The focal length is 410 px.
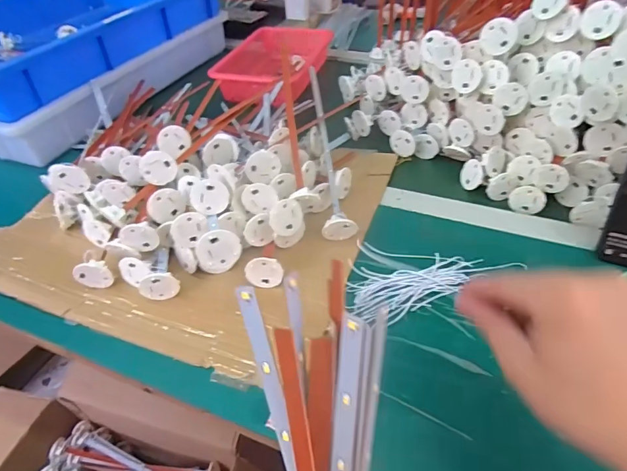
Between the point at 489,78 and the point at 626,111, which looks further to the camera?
the point at 489,78

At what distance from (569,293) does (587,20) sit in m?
0.407

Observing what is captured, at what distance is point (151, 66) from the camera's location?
0.741 m

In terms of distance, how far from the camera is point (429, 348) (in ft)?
1.212

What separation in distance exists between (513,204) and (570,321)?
0.330m

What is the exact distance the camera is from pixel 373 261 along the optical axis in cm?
45.3

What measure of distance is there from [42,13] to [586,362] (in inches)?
42.73

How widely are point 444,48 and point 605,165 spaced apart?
22.6cm

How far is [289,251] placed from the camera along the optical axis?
0.464 metres

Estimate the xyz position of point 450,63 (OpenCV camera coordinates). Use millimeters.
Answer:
(169, -211, 505)

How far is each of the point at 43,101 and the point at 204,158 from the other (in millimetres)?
288

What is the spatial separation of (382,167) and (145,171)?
303mm

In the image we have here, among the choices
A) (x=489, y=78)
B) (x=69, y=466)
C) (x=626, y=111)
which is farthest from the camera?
(x=69, y=466)

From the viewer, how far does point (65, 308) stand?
1.385 ft

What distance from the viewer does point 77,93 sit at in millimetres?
623

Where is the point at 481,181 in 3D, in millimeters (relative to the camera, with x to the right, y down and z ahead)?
(212, -68, 517)

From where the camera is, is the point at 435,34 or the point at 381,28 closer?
the point at 435,34

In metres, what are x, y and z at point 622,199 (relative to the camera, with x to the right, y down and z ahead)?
(0.311, -0.036, 0.413)

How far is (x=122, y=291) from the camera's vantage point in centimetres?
44.2

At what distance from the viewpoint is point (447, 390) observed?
1.141 feet

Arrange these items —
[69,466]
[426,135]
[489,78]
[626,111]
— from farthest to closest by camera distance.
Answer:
[69,466] → [426,135] → [489,78] → [626,111]

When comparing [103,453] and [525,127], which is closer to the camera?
[525,127]

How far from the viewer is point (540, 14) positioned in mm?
475
